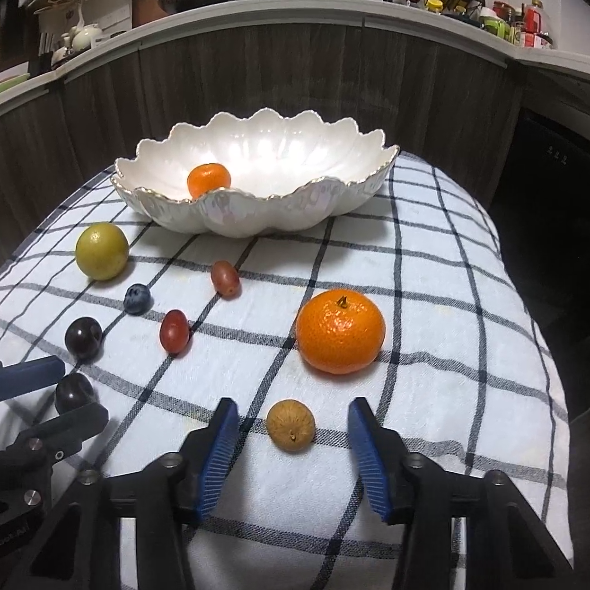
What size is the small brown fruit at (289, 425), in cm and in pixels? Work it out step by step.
Actual size ≈ 2.4 cm
Edges: (271, 407), (310, 445)
Size in the image = √((310 − 271)² + (445 − 407)²) = 54 px
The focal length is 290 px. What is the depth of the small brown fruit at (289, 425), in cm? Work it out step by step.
Depth = focal length × actual size ÷ size in the image = 290 × 2.4 ÷ 54 = 12.9 cm
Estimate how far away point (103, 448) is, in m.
0.122
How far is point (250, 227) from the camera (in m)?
0.192
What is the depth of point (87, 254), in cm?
17.9
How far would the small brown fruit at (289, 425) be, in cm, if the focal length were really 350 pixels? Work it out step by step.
Depth = focal length × actual size ÷ size in the image = 350 × 2.4 ÷ 54 = 15.6 cm
